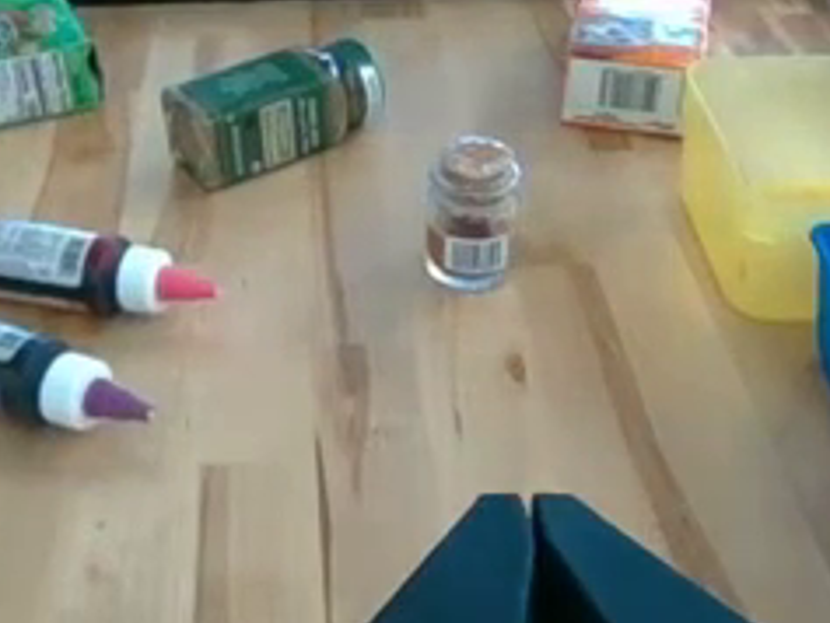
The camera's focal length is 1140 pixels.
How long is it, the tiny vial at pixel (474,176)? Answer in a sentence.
It's 2.6 inches long.
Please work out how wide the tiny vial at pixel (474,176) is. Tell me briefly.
roughly 1.5 inches
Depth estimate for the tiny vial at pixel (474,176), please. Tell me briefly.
Approximately 18.9 inches.
